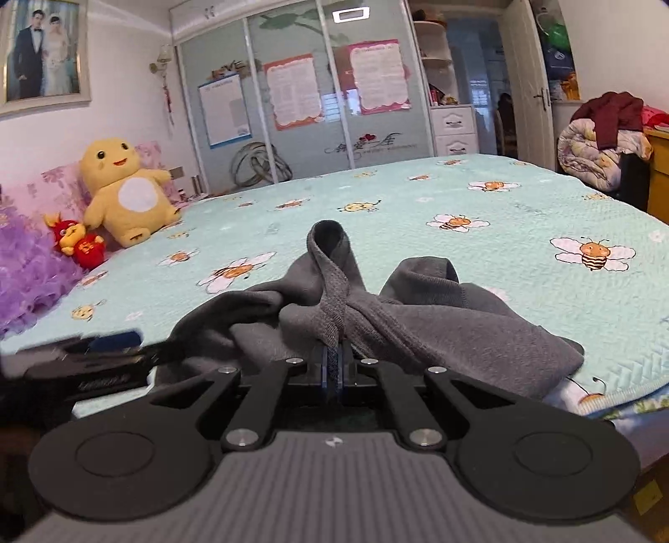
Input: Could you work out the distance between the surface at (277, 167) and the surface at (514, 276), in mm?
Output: roughly 2429 mm
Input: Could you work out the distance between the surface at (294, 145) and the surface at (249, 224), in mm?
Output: roughly 1681 mm
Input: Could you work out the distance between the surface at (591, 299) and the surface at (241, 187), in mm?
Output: roughly 2713 mm
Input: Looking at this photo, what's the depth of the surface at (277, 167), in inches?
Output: roughly 100.0 in
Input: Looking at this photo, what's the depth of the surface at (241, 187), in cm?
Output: roughly 262.4 cm
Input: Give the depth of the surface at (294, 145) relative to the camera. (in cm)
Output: roughly 245.4 cm
